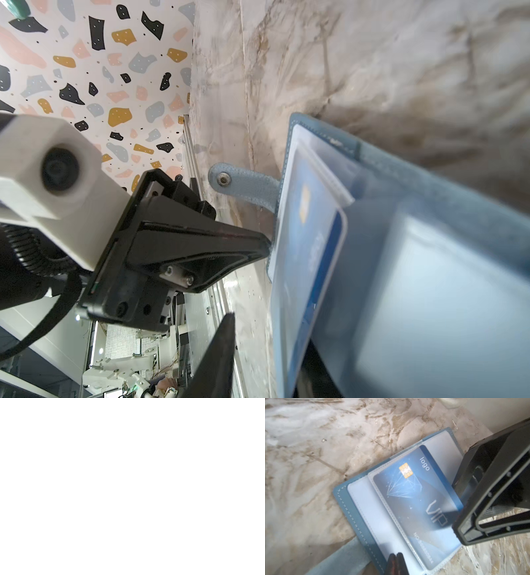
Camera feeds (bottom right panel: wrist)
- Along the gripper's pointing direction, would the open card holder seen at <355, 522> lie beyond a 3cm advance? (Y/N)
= N
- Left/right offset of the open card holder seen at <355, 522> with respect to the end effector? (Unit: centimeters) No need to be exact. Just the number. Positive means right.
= -3
